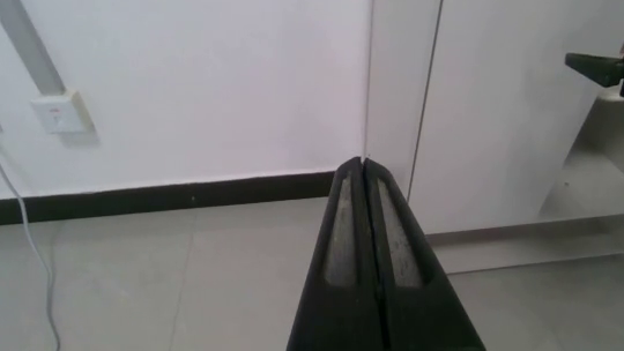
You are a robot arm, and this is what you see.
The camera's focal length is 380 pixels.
| depth of the spot at pixel column 148, row 80 | 56.4 centimeters |
| the spot at pixel column 264, row 34 depth | 54.3 centimeters |
| the spot at pixel column 197, row 99 z distance from camera | 58.9 centimeters |
